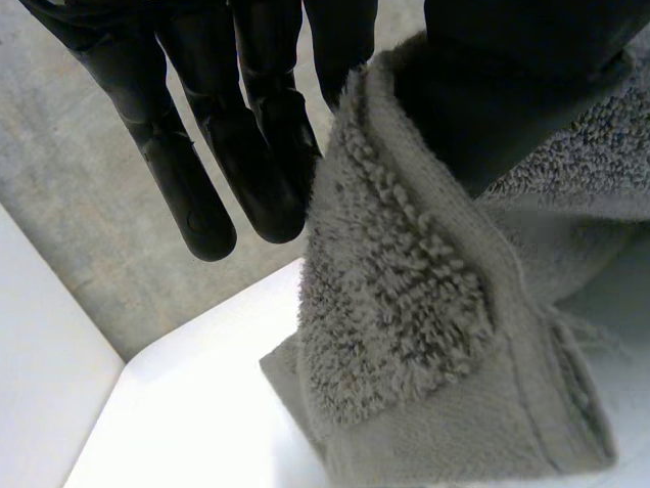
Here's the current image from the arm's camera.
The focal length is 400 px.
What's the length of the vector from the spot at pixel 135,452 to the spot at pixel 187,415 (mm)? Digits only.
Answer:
56
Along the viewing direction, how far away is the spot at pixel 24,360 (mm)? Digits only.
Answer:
446
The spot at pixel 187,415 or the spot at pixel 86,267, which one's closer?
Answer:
spot at pixel 187,415
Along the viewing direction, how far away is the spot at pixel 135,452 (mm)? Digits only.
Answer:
379
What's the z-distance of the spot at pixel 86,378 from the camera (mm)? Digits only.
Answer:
526
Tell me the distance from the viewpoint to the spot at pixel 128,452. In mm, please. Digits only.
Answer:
387
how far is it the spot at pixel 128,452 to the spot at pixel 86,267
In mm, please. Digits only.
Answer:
334
